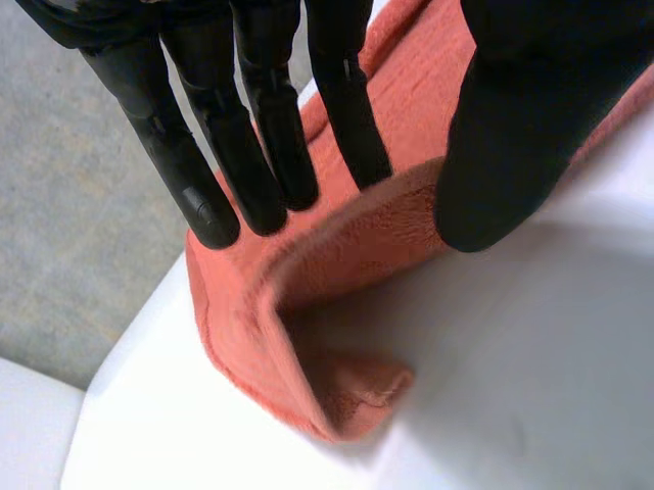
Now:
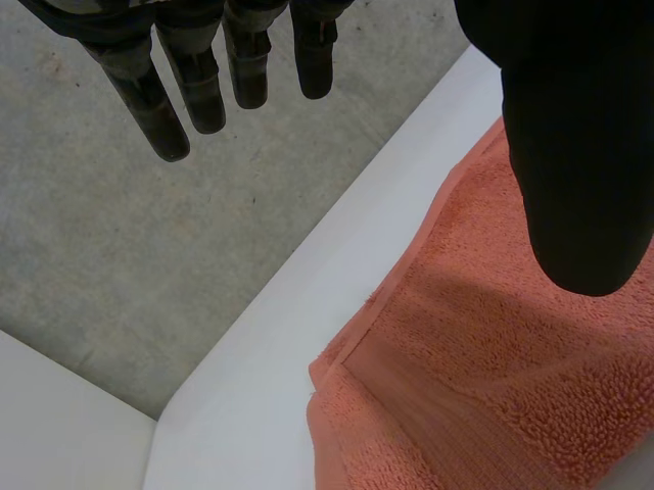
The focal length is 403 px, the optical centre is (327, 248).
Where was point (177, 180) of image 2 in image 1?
[79, 130]
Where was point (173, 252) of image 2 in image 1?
[83, 210]
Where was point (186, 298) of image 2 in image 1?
[105, 259]
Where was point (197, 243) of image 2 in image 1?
[111, 199]
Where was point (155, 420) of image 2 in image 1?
[84, 390]
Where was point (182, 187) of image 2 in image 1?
[86, 137]
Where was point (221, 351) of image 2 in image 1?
[148, 310]
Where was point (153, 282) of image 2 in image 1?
[65, 243]
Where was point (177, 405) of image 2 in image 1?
[105, 371]
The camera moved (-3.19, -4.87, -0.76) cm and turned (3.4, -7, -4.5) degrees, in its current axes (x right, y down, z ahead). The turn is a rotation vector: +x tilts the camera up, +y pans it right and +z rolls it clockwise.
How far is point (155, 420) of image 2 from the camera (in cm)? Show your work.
In image 1: (84, 390)
Lens distortion: small
With the camera's turn undone = (84, 390) rotated by (-3.4, 7, 4.5) degrees = (132, 390)
Parallax in y = 390 - 420 = -30 px
Pixels from centre = 390 - 248 = 142 px
Depth = (focal length × move down - pixels from centre × move ahead) / parallax = (403 × (-4.87) - 142 × (-0.76)) / (-30) = (-1962.61 - (-107.92)) / (-30) = -1854.69 / (-30) = 61.8 cm
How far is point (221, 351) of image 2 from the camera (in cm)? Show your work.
In image 1: (148, 310)
Lens distortion: small
With the camera's turn undone = (148, 310) rotated by (-3.4, 7, 4.5) degrees = (198, 319)
Parallax in y = 319 - 351 = -32 px
Pixels from centre = 319 - 248 = 71 px
Depth = (focal length × move down - pixels from centre × move ahead) / parallax = (403 × (-4.87) - 71 × (-0.76)) / (-32) = (-1962.61 - (-53.96)) / (-32) = -1908.65 / (-32) = 59.6 cm
